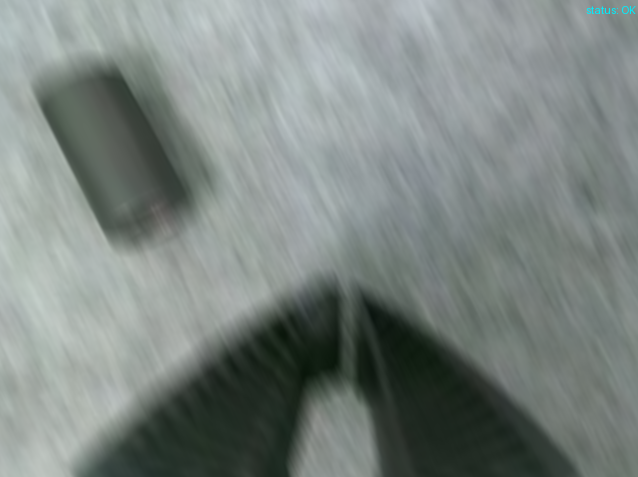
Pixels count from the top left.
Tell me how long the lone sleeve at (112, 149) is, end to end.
Probably 3.7 centimetres.

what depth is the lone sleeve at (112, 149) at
13.0 centimetres.

